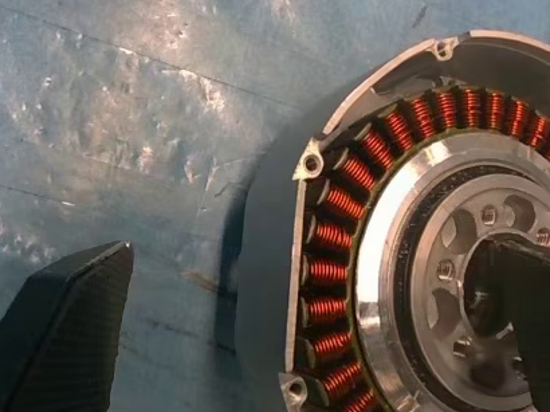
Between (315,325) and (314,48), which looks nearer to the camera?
(315,325)

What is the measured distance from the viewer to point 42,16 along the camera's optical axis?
10.0 centimetres

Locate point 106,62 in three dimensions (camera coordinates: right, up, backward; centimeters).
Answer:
(-3.4, 2.9, -10.5)

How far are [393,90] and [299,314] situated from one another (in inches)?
2.00

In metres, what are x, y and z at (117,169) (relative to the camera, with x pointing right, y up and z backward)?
(-0.032, 0.007, -0.105)

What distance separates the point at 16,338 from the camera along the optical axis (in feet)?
0.21

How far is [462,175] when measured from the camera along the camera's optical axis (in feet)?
0.33

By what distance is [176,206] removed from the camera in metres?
0.11

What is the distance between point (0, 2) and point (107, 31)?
20 mm

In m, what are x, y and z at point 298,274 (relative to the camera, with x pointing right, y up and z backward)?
(0.004, -0.011, -0.086)

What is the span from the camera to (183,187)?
0.11 metres

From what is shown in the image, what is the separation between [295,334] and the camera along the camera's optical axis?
0.298 ft

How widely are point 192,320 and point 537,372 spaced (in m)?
0.06

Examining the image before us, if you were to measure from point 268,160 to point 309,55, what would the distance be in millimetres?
30

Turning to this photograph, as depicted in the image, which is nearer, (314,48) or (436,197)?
(436,197)

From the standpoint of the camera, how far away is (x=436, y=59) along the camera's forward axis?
0.352 ft

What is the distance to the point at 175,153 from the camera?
0.361ft

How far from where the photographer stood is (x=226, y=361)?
11.1cm

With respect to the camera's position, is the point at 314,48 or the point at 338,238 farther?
the point at 314,48

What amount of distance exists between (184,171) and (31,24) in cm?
4.1
